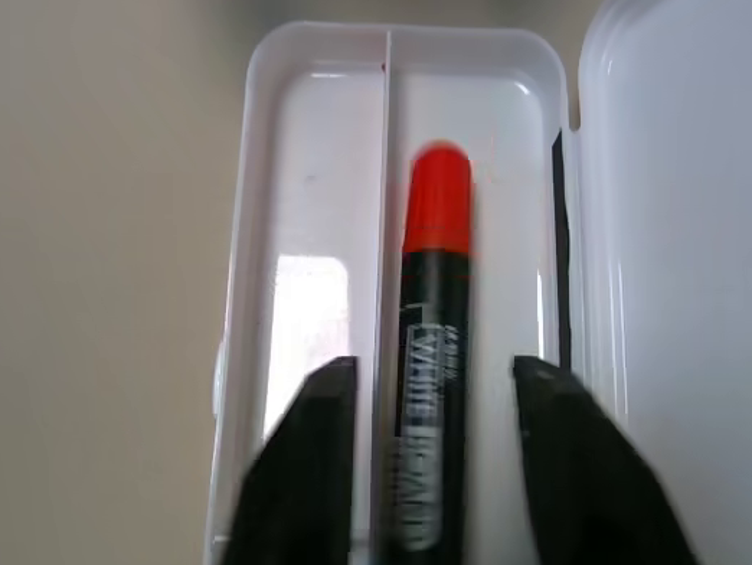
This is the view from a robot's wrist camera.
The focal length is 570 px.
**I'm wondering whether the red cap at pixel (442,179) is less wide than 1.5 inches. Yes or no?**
Yes

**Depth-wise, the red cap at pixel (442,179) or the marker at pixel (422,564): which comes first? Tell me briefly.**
The marker, I think.

